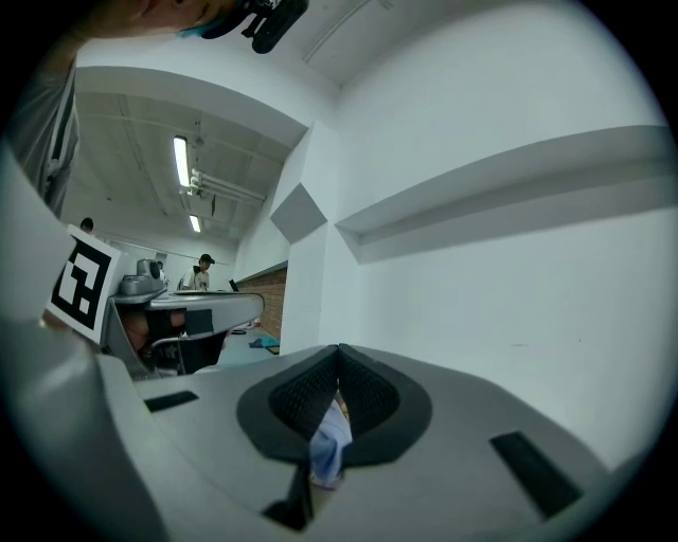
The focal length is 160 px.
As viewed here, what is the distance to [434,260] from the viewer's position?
47.0cm

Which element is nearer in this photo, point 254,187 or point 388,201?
point 388,201

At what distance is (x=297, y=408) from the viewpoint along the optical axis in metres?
0.07

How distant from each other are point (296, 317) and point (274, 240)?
97.9 centimetres

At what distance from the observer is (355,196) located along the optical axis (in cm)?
58.6

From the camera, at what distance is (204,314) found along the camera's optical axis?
10.5cm

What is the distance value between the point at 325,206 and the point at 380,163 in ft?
0.92

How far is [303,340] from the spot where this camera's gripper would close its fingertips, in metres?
0.59

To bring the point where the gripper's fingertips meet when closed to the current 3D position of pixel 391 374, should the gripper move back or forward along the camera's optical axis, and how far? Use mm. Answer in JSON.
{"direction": "back", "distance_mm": 39}

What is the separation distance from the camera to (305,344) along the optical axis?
2.006ft

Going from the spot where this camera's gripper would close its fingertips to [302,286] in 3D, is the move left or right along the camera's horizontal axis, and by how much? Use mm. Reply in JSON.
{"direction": "left", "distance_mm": 161}

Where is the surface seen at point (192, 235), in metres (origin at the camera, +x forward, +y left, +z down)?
(4.014, 4.672, -1.074)

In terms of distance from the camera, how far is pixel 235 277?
12.218 ft

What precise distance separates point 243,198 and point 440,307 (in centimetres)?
308.5

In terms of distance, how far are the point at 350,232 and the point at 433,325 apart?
19.88 inches

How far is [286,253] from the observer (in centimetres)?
113.8

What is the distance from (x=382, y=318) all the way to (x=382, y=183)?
0.48 metres

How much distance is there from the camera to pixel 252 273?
2.01 metres

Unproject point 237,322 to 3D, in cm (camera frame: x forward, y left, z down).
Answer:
(12.7, 9.1, 4.8)

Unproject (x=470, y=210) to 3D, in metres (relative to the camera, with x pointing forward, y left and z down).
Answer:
(0.394, -0.404, -0.181)

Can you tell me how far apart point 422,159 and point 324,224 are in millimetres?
440

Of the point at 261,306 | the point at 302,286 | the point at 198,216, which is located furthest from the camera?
the point at 198,216

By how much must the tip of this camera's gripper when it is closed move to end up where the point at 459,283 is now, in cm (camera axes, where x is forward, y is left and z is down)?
(29.5, -35.6, -1.2)

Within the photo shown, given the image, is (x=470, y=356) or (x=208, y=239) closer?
(x=470, y=356)

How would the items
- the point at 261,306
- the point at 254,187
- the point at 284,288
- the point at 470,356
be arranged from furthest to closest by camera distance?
1. the point at 254,187
2. the point at 284,288
3. the point at 470,356
4. the point at 261,306

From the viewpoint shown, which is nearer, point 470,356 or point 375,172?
point 470,356

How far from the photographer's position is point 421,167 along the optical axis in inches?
15.11
